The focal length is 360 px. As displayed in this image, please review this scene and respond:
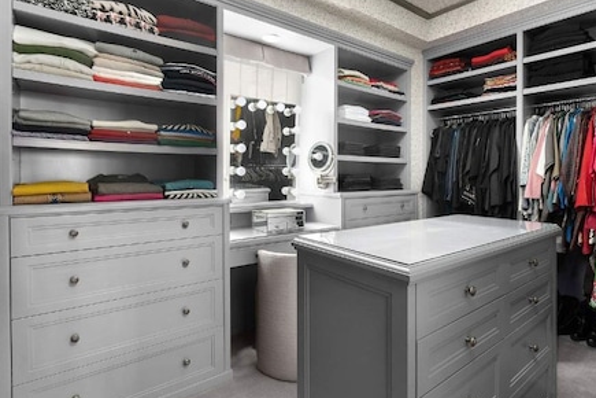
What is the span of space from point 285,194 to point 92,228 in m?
1.61

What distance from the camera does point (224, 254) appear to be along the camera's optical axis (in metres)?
2.16

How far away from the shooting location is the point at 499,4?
2735mm

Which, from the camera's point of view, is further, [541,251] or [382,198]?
[382,198]

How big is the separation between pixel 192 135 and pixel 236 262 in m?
0.83

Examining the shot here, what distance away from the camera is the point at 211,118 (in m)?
2.22

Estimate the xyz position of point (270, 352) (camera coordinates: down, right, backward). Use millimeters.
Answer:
(901, -159, -2245)

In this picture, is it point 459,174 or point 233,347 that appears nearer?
point 233,347

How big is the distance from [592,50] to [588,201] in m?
1.16

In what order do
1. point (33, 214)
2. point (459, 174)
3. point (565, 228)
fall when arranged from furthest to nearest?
point (459, 174) > point (565, 228) > point (33, 214)

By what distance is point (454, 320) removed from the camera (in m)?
1.17

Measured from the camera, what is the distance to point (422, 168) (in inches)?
139

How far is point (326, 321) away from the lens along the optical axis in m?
1.29

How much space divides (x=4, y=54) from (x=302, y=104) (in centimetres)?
206

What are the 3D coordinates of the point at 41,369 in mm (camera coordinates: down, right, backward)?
(731, -1110, -1666)

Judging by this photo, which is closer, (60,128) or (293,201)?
(60,128)

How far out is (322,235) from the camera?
142cm

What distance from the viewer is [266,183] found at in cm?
298

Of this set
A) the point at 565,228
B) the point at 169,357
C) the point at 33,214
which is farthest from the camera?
the point at 565,228

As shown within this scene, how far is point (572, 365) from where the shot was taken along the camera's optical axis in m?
2.37

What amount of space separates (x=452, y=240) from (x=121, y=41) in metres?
2.03

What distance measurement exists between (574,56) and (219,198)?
107 inches

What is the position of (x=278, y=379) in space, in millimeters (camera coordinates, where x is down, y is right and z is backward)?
(1049, -108, -2227)
